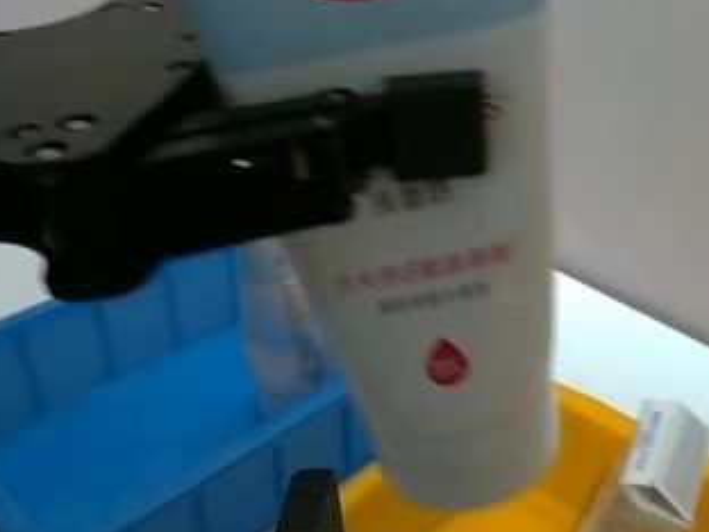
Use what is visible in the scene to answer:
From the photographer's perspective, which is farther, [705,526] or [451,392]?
[705,526]

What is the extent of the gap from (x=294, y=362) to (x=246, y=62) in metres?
0.34

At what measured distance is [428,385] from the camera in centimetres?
19.1

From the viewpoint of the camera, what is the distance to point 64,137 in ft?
0.49

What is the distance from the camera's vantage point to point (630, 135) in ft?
1.93

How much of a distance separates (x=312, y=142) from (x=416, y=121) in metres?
0.02

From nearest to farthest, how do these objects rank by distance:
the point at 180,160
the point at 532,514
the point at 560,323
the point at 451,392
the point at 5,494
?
1. the point at 180,160
2. the point at 451,392
3. the point at 5,494
4. the point at 532,514
5. the point at 560,323

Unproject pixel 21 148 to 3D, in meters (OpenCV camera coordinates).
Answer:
(-0.049, -0.017, 0.146)

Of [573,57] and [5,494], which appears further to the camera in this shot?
[573,57]

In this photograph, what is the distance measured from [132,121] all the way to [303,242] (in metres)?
0.04

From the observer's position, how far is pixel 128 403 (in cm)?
55.4

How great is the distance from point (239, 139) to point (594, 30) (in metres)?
0.48

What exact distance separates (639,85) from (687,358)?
18.4 cm

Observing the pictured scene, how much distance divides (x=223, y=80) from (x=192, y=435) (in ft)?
1.30

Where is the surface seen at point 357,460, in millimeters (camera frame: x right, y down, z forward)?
(2, 108, 494)

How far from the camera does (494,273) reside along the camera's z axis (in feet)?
0.58

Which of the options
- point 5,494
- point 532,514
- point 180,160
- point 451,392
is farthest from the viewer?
point 532,514

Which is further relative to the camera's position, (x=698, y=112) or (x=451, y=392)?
(x=698, y=112)

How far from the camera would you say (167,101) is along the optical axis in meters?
0.16

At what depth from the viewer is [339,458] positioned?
480mm

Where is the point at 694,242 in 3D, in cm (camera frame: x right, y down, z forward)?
(22.8, -1.7, 58.0)

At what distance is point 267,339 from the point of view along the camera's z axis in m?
0.49

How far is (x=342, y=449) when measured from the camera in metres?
0.48
